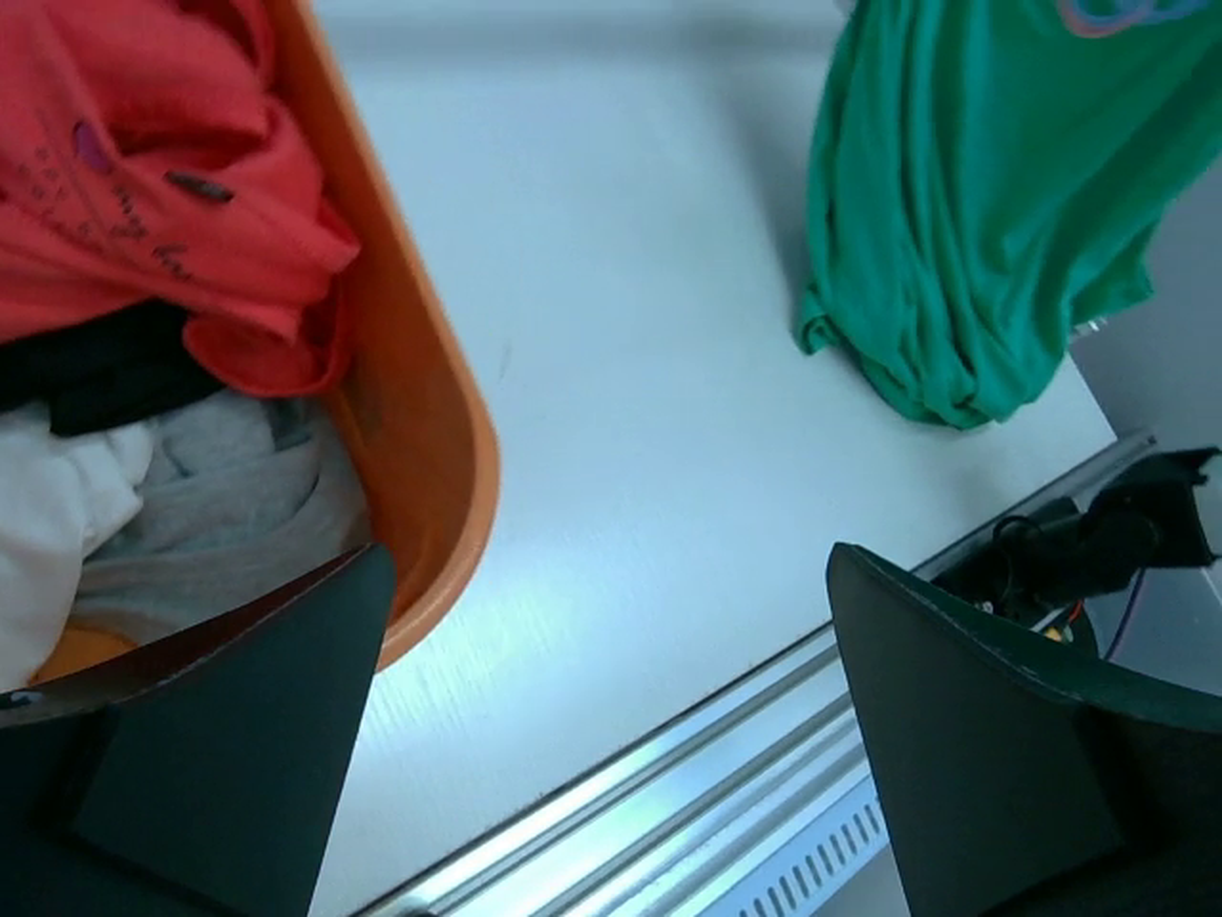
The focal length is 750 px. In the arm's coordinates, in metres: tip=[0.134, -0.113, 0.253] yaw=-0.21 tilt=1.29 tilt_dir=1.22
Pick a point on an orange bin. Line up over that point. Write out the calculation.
Orange bin: at (409, 411)
Where the gripper would land: (384, 676)
Gap right in the image ≈ -0.020 m (as if seen from straight overhead; perspective puts the point's pixel right of the landing spot)
Gap up in the image ≈ 0.086 m
Image right, in the arm's axes = (cos(yaw), sin(yaw)) = (cos(-0.21), sin(-0.21)) = (0.978, -0.208)
Image up, in the arm's axes = (-sin(yaw), cos(yaw)) = (0.208, 0.978)
Move = gap right × image right + gap up × image up = -0.020 × (0.978, -0.208) + 0.086 × (0.208, 0.978) = (-0.002, 0.088) m
Goal = tip + move = (0.134, -0.113) + (-0.002, 0.088) = (0.132, -0.025) m
Length of the move = √((-0.002)² + 0.088²) = 0.088 m
Lined up already (within 0.02 m)? 0.088 ≥ 0.02, so no
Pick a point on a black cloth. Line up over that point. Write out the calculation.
Black cloth: at (111, 371)
Where the gripper would land: (384, 676)
Gap right in the image ≈ -0.116 m
Gap up in the image ≈ 0.081 m
Image right, in the arm's axes = (cos(yaw), sin(yaw)) = (cos(-0.21), sin(-0.21)) = (0.978, -0.208)
Image up, in the arm's axes = (-sin(yaw), cos(yaw)) = (0.208, 0.978)
Move = gap right × image right + gap up × image up = -0.116 × (0.978, -0.208) + 0.081 × (0.208, 0.978) = (-0.097, 0.103) m
Goal = tip + move = (0.134, -0.113) + (-0.097, 0.103) = (0.037, -0.010) m
Length of the move = √((-0.097)² + 0.103²) = 0.141 m
Lined up already (within 0.02 m)? 0.141 ≥ 0.02, so no
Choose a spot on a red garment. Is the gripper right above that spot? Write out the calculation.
Red garment: at (159, 176)
Where the gripper would land: (384, 676)
Gap right in the image ≈ -0.105 m
Gap up in the image ≈ 0.114 m
Image right, in the arm's axes = (cos(yaw), sin(yaw)) = (cos(-0.21), sin(-0.21)) = (0.978, -0.208)
Image up, in the arm's axes = (-sin(yaw), cos(yaw)) = (0.208, 0.978)
Move = gap right × image right + gap up × image up = -0.105 × (0.978, -0.208) + 0.114 × (0.208, 0.978) = (-0.079, 0.133) m
Goal = tip + move = (0.134, -0.113) + (-0.079, 0.133) = (0.055, 0.020) m
Length of the move = √((-0.079)² + 0.133²) = 0.155 m
Lined up (within 0.02 m)? 0.155 ≥ 0.02, so no
